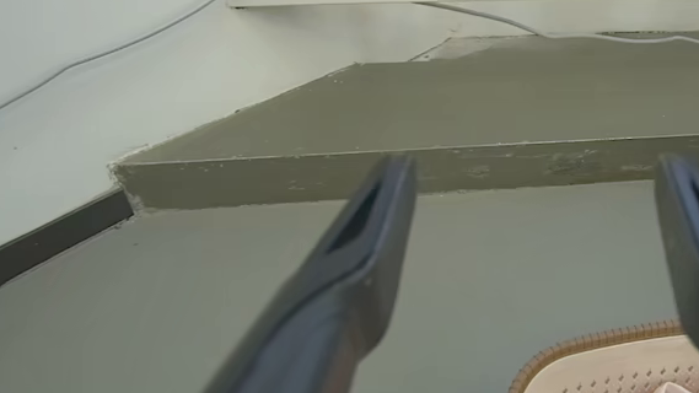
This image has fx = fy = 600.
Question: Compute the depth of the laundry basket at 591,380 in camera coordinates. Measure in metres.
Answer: That's 0.463 m.

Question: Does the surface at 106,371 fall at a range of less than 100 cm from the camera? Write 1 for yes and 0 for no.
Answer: 1

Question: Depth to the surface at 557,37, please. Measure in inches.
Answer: Around 39.0 in.

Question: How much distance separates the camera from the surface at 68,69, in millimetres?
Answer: About 753 mm.

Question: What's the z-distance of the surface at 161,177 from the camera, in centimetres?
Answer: 85.5 cm from the camera.

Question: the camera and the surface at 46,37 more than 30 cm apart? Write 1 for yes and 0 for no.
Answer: 1

